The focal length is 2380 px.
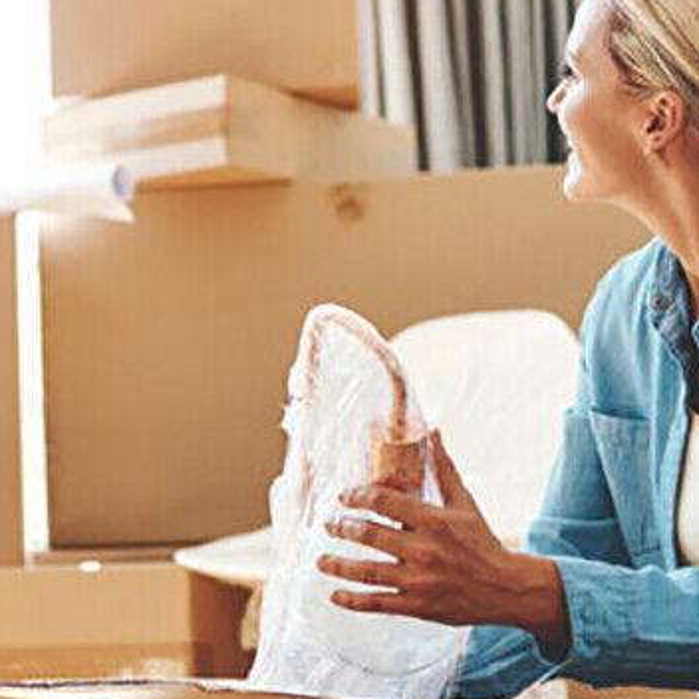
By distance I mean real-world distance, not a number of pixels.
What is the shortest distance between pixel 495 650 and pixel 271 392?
1.41 metres

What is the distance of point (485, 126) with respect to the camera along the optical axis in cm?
360

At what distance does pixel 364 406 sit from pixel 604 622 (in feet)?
0.77

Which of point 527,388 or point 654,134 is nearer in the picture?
point 654,134

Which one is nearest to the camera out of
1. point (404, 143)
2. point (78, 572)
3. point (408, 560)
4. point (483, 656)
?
point (408, 560)

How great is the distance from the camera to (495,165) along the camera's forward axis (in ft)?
11.8

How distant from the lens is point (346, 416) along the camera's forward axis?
1.43 meters

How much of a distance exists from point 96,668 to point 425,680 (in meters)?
1.15

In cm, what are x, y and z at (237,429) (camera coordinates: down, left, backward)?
(10, 13, -284)

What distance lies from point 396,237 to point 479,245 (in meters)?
0.10

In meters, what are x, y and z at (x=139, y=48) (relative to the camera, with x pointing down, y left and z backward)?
(-0.36, 0.25, -2.85)

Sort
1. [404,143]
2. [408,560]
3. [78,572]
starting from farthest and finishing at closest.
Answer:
[404,143], [78,572], [408,560]

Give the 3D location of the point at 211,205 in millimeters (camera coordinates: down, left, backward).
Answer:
(-172, 164, -2856)

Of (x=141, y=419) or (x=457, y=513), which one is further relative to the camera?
(x=141, y=419)

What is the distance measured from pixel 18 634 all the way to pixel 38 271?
1.70 feet

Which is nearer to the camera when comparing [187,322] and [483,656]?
[483,656]

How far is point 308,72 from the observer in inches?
112

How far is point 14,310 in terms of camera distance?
2786 mm

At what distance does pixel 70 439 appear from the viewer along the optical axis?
2.85 metres

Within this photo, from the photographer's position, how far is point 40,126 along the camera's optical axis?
291 centimetres

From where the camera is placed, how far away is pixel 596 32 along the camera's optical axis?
1527mm

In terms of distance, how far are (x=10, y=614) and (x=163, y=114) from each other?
0.61 m

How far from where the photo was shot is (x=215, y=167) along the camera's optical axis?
2.73 m
